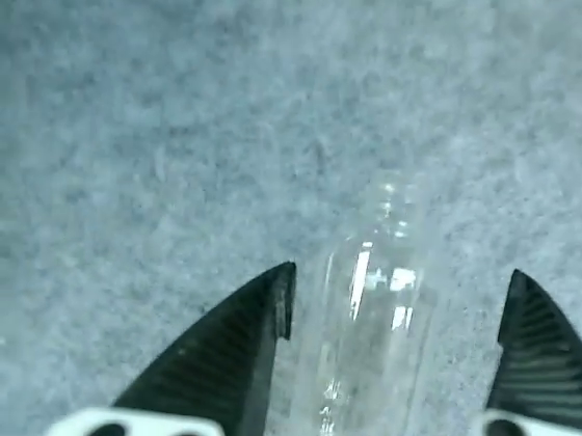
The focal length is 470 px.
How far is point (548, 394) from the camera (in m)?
0.083
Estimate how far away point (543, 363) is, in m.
0.091
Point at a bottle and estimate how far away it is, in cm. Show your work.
Pixel: (366, 325)
Edges: (308, 298), (428, 325)
Span in the image = sqrt((428 - 308)**2 + (325 - 298)**2) = 123 px
Real span ~ 4.5 cm
Depth = focal length * real span / span in the image = 470 * 4.5 / 123 = 17.2 cm
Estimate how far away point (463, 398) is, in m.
0.180
